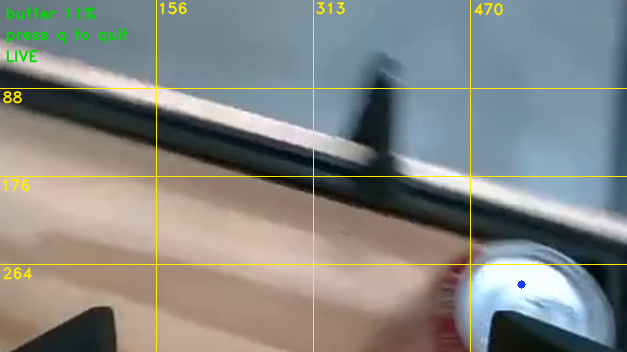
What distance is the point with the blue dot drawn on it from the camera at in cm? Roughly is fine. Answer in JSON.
{"value_cm": 20}
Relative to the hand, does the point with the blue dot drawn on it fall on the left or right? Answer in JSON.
{"value": "right"}
